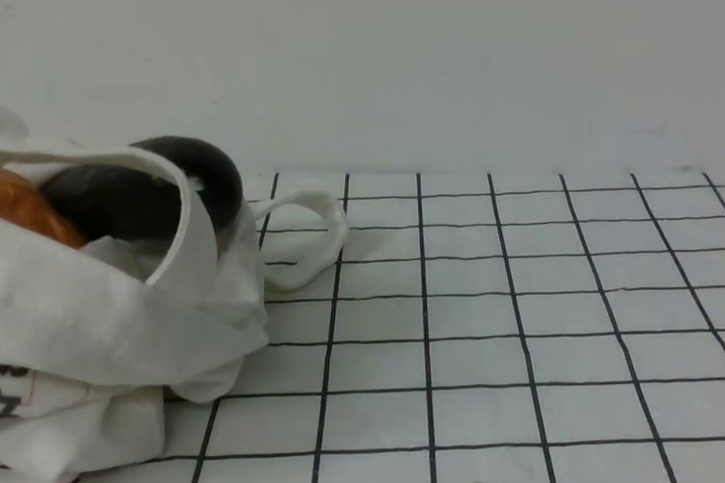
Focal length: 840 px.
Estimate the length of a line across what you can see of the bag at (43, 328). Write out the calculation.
Physical size ~ 13.2 cm
Edge pixels: (5, 464), (94, 150)
Size in pixels = sqrt((94 - 5)**2 + (464 - 150)**2) = 326 px
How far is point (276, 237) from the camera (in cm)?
53.1
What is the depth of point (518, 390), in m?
0.411
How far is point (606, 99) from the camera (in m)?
0.589
